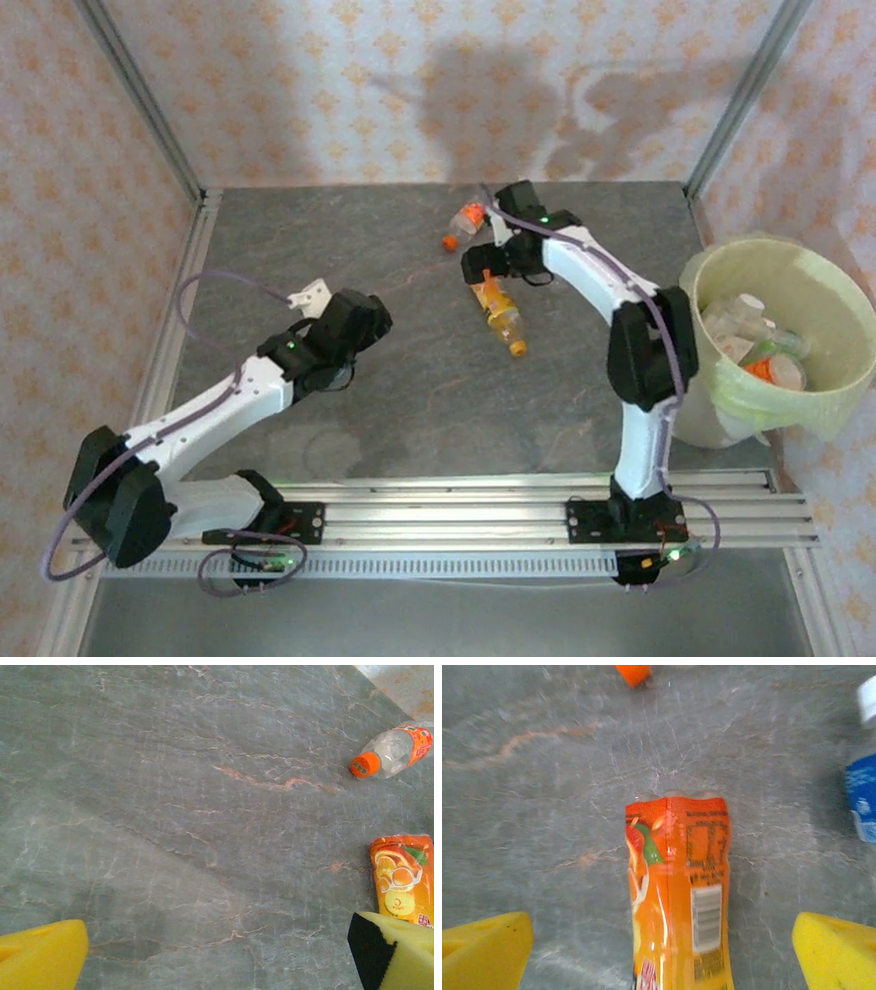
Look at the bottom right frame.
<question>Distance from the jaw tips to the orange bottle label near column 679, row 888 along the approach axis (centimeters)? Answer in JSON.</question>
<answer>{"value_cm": 3.5}</answer>
